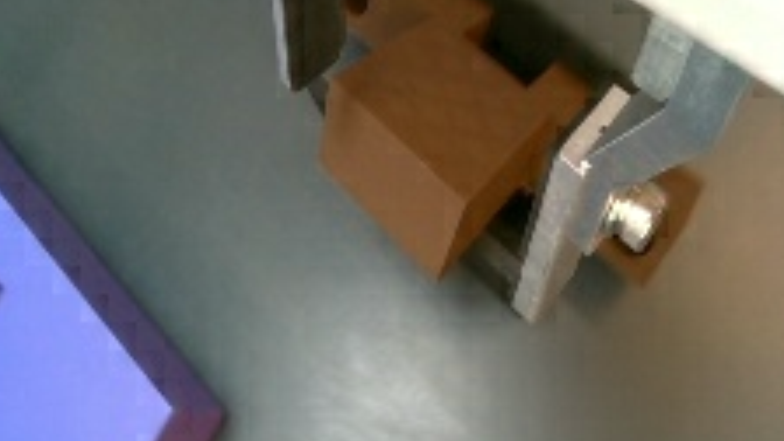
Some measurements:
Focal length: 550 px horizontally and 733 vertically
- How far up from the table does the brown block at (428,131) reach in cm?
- Its top is 9.3 centimetres up.
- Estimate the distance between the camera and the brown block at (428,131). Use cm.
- The camera is 19.3 centimetres from the brown block at (428,131).
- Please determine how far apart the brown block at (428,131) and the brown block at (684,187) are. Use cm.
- Approximately 10.8 centimetres.
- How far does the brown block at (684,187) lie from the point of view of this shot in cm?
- About 21.7 centimetres.
